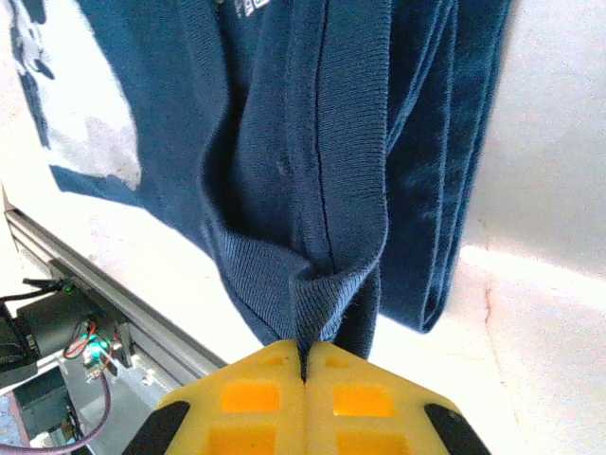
**Question:** Not the pixel distance, the real one: how far is the shirt located at x=312, y=142 from the point at x=101, y=301? Roughly is fine. Reply in plain English.
**Answer:** roughly 37 centimetres

**Question:** Who's closer to the camera, the shirt located at x=312, y=142 or the point at x=101, y=301? Reply in plain English.
**Answer:** Closer: the shirt located at x=312, y=142

**Question:** Let me know whether the point at x=222, y=364 is farther from the camera than 60 centimetres.
**Answer:** no

**Question:** how far is it the point at x=222, y=364 to the point at x=354, y=117
Roughly is fine. Reply in plain English.
**Answer:** The distance is about 22 centimetres.

**Question:** What depth would a depth sensor at the camera report for the point at x=354, y=117? Roughly is fine. Reply in plain English.
**Answer:** Maybe 10 centimetres.

**Question:** How far from the camera would you say the point at x=355, y=316 is? Roughly is fine. Reply in plain English.
**Answer:** 11 centimetres from the camera.

**Question:** Is the point at x=333, y=101 out past 7.9 centimetres from the camera?
**Answer:** yes

**Question:** Distance, the point at x=333, y=101 to the point at x=516, y=86? Roughly is fine. Reply in plain English.
**Answer:** 5 centimetres

